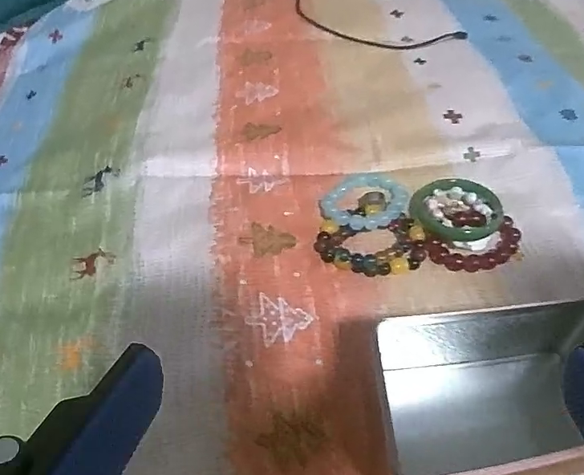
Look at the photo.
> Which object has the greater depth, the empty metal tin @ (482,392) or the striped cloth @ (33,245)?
Probably the striped cloth.
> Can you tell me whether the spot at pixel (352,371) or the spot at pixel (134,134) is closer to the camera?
Looks like the spot at pixel (352,371).
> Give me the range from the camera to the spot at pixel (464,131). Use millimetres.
That's 450 mm.
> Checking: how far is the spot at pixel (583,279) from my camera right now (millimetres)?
Maybe 337 mm.
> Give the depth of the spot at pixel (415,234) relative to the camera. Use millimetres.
374 mm or so.
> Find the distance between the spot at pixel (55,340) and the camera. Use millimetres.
Approximately 314 mm.
